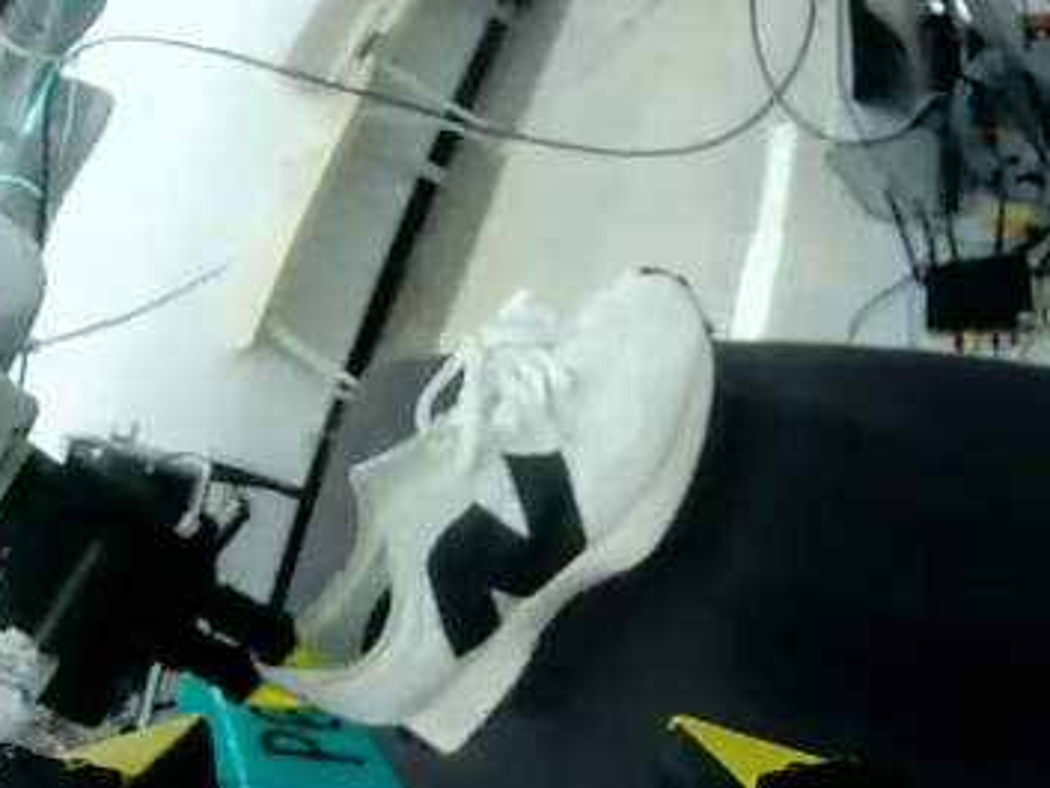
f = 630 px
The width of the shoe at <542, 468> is 4 inches.
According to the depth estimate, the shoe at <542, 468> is 11 inches from the camera.
